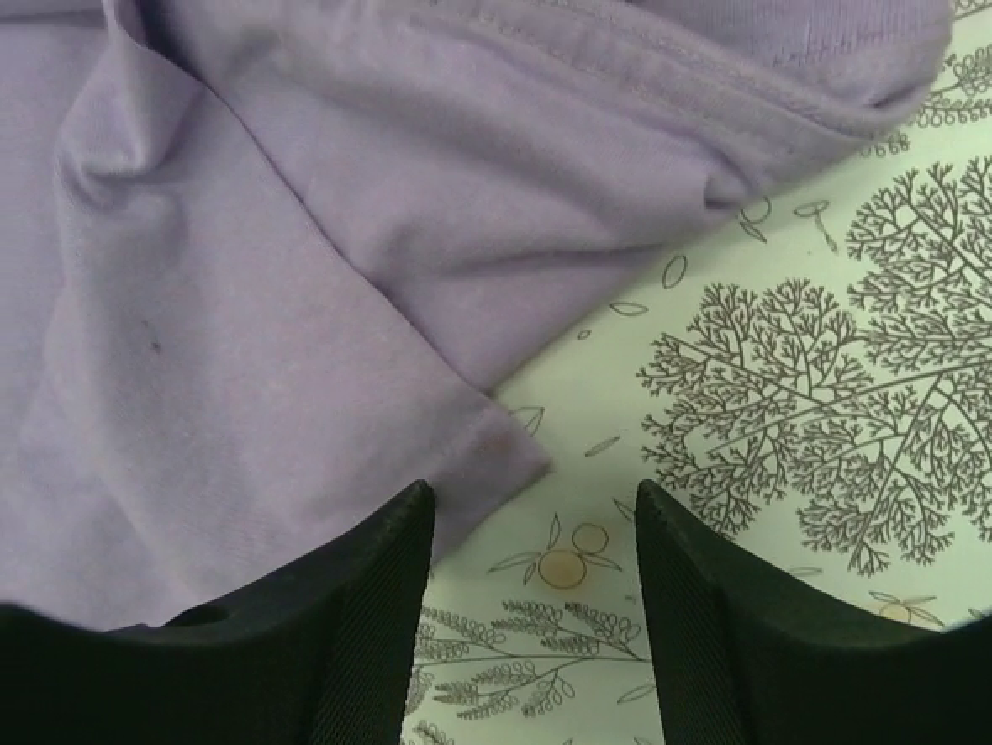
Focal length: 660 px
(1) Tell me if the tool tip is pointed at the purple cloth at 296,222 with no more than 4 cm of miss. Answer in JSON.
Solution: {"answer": false}
